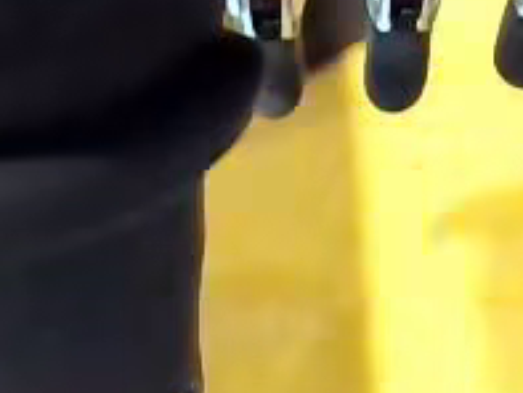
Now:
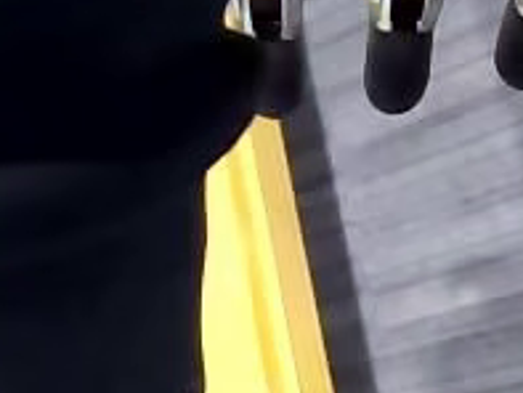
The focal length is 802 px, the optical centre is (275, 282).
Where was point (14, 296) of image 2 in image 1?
on the gripper
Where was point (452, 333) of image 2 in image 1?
out of view
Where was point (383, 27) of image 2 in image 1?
on the gripper
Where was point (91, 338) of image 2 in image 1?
on the gripper
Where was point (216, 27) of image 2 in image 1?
on the gripper
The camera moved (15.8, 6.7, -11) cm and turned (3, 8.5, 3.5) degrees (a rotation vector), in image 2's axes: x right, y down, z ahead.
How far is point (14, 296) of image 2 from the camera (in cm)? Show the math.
In image 1: it moves with the camera, so can't triangulate
Estimated depth ≈ 6.5 cm
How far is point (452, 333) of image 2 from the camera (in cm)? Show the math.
In image 1: out of view, so can't triangulate
Estimated depth ≈ 64.2 cm
